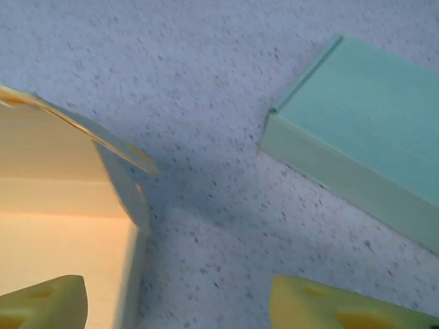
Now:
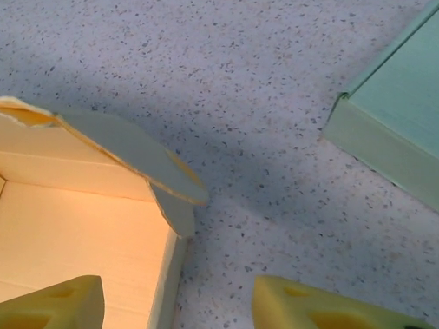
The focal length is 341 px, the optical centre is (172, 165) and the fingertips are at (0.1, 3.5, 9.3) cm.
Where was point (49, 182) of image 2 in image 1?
[6, 206]
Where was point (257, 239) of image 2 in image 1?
[209, 243]
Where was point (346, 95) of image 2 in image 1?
[275, 111]
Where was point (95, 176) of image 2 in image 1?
[54, 195]
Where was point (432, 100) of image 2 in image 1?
[342, 112]
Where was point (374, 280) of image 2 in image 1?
[313, 269]
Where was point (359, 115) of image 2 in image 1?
[288, 128]
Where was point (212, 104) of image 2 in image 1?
[161, 126]
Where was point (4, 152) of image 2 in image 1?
out of view
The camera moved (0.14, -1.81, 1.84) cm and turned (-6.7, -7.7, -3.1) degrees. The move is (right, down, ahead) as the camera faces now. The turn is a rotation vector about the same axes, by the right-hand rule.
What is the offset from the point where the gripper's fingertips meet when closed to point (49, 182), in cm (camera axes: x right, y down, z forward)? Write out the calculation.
In image 1: (6, 206)
Lens distortion: small
Corrected for the turn = (6, 206) rotated by (6.7, 7.7, 3.1) degrees = (59, 157)
Shift in y = 157 - 182 = -25 px
Pixels from centre = 157 - 165 = -8 px
Depth = (focal length · move down - pixels from centre · move ahead) / shift = (341 · (-1.81) - (-8) · 1.84) / (-25) = (-617.21 - (-14.72)) / (-25) = -602.49 / (-25) = 24.1 cm
Right of the camera = (x - centre x) · depth / focal length = (49 - 172) · 24.1 / 341 = -8.7 cm
Down from the camera = (y - centre y) · depth / focal length = (182 - 165) · 24.1 / 341 = 1.2 cm
From the fingertips = (right, down, depth) - fingertips = (-8.7, 1.2, 24.1) - (0.1, 3.5, 9.3) = (-8.8, -2.3, 14.8) cm
Between the fingers? no
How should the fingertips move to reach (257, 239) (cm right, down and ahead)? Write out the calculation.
In image 1: (209, 243)
Lens distortion: small
Corrected for the turn = (209, 243) rotated by (6.7, 7.7, 3.1) degrees = (252, 206)
Shift in y = 206 - 239 = -33 px
Pixels from centre = 206 - 165 = 41 px
Depth = (focal length · move down - pixels from centre · move ahead) / shift = (341 · (-1.81) - 41 · 1.84) / (-33) = (-617.21 - 75.44) / (-33) = -692.65 / (-33) = 21.0 cm
Right of the camera = (x - centre x) · depth / focal length = (257 - 172) · 21.0 / 341 = 5.2 cm
Down from the camera = (y - centre y) · depth / focal length = (239 - 165) · 21.0 / 341 = 4.6 cm
From the fingertips = (right, down, depth) - fingertips = (5.2, 4.6, 21.0) - (0.1, 3.5, 9.3) = (5.1, 1.1, 11.7) cm
Between the fingers? no
